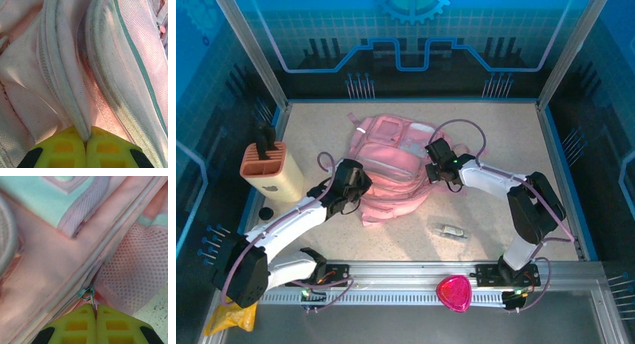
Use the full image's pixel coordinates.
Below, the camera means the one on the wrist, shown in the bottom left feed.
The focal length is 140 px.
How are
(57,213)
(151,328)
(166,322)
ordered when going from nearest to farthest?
(151,328) < (57,213) < (166,322)

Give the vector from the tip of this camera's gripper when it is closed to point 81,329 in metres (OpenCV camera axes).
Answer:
(-0.010, 0.001, -0.020)

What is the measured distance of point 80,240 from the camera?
101 mm

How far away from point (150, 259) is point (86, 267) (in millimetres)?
50

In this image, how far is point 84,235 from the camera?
0.333 ft

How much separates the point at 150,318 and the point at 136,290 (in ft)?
0.25

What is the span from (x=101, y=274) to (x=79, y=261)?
0.03m

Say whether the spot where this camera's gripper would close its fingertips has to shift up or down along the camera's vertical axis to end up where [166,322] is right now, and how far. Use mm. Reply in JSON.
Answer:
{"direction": "down", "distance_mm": 38}

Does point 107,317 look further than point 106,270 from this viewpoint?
No

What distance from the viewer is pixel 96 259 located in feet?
0.34

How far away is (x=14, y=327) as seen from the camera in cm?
9.3

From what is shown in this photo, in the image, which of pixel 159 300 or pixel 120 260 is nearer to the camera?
pixel 120 260

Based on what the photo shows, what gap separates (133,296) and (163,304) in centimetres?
8.0

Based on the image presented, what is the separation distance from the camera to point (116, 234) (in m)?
0.10

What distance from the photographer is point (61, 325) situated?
66mm

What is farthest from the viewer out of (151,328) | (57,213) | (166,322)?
(166,322)

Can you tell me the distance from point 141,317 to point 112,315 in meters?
0.10

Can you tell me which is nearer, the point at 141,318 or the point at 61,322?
the point at 61,322

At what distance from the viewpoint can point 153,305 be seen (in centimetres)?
15.4

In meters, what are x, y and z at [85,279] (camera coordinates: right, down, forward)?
(0.001, 0.015, 0.102)

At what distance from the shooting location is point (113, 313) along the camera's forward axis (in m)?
0.07

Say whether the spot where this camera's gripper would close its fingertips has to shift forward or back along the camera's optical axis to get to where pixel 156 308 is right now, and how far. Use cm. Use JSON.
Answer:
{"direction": "forward", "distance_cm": 6.1}

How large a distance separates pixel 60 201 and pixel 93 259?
0.05 meters

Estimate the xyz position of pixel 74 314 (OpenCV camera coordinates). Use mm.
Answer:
(-5, 30, 76)

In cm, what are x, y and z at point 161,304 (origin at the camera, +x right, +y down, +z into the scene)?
(9.2, 5.2, 15.3)

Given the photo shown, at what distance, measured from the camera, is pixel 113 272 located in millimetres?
110

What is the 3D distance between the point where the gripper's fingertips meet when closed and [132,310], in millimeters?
30
